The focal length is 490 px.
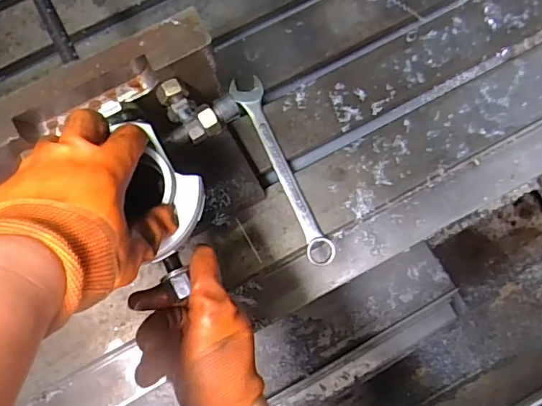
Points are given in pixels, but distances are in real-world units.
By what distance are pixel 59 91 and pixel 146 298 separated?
0.185 metres

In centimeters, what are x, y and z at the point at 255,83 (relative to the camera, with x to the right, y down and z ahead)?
(-2.1, -15.8, 64.8)

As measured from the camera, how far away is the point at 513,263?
1.394 m

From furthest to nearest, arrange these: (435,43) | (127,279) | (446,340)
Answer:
(446,340)
(435,43)
(127,279)

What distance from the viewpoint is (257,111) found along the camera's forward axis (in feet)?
2.094

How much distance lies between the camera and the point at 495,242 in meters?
1.407

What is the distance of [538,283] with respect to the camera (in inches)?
46.97

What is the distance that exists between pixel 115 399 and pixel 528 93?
0.689 metres

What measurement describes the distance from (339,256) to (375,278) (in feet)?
0.989

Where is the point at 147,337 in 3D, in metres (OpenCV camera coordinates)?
(-0.098, 0.108, 0.385)

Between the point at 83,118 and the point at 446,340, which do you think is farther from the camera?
the point at 446,340

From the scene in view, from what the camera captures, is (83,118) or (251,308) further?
(251,308)

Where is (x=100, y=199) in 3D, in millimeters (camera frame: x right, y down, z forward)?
(-101, -2, 285)

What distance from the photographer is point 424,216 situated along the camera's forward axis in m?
0.715

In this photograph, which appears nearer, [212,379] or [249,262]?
[212,379]

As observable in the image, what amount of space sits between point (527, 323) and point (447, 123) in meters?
0.726

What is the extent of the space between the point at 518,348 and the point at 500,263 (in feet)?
1.050

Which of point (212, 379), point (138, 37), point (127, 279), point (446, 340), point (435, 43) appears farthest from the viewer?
point (446, 340)

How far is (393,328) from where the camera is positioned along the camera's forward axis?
3.111 ft

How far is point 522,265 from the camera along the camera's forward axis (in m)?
1.353

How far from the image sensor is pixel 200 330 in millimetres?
371

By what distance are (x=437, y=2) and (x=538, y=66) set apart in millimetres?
164

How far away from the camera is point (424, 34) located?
688mm
